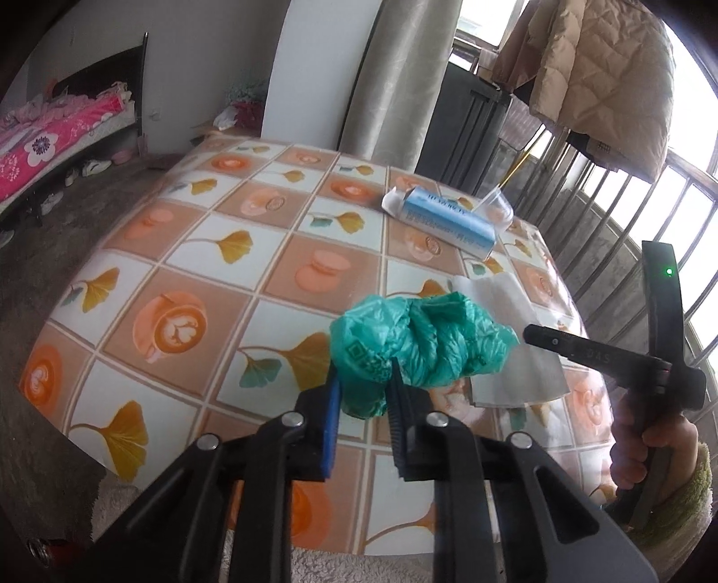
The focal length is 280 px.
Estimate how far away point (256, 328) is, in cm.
18.5
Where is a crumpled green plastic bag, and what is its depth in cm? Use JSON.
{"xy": [422, 345], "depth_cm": 11.3}
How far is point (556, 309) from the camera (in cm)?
31.6
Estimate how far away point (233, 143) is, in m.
0.429
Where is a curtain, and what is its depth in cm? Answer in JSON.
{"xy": [395, 76], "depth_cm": 61.6}
